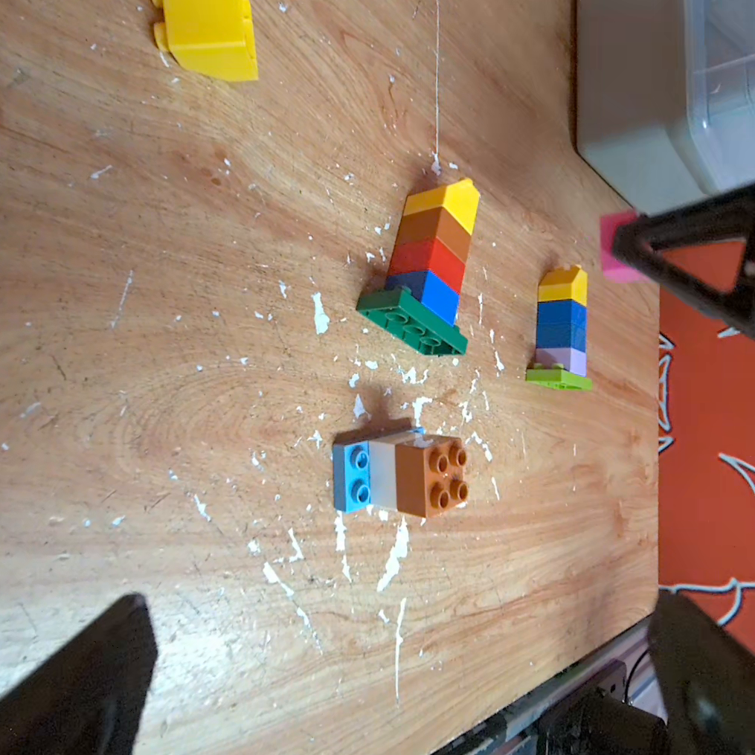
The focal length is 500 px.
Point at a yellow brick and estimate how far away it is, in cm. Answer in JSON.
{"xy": [456, 195], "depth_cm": 29.6}
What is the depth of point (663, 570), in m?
0.72
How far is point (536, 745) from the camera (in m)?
0.41
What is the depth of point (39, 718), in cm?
6.9
